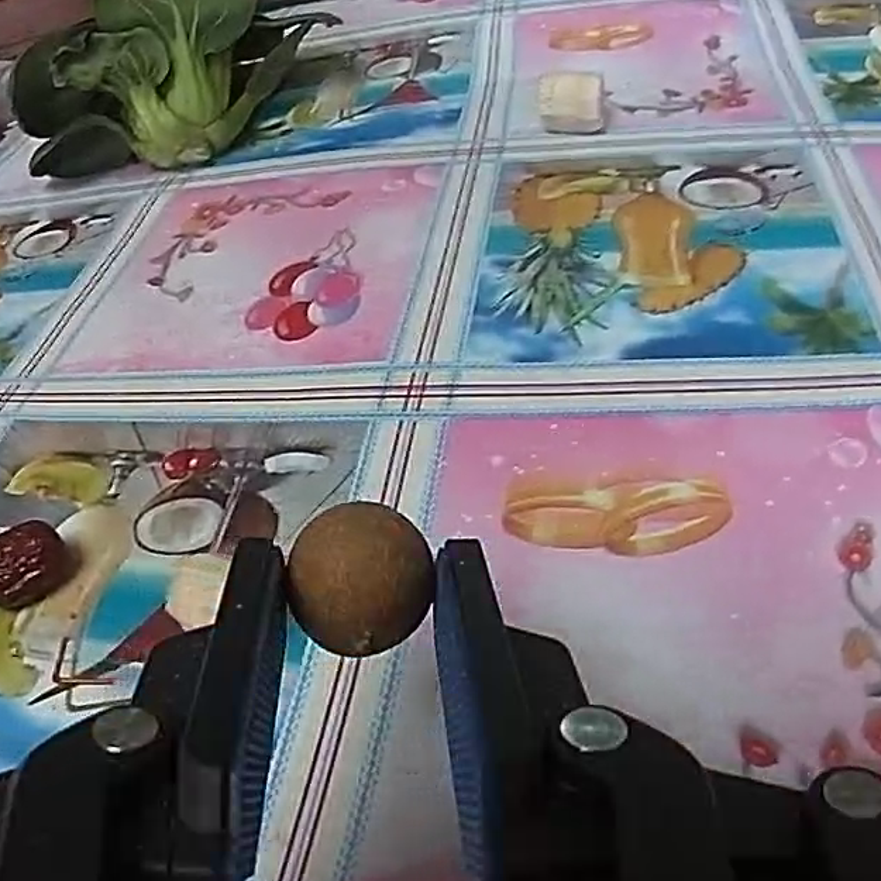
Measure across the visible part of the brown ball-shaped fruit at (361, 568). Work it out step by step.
Actual size ≈ 2.3 cm
Edge pixels: (361, 501), (361, 657)
Size in the image = 657 - 501 = 156 px
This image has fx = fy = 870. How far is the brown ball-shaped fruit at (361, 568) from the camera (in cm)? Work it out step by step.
Depth = focal length * actual size / size in the image = 870 * 2.3 / 156 = 12.8 cm
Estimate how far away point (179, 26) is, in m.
0.38
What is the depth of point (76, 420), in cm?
27.0
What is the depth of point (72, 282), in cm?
34.4
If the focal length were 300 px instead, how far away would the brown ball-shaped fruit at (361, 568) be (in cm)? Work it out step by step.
Depth = focal length * actual size / size in the image = 300 * 2.3 / 156 = 4.4 cm
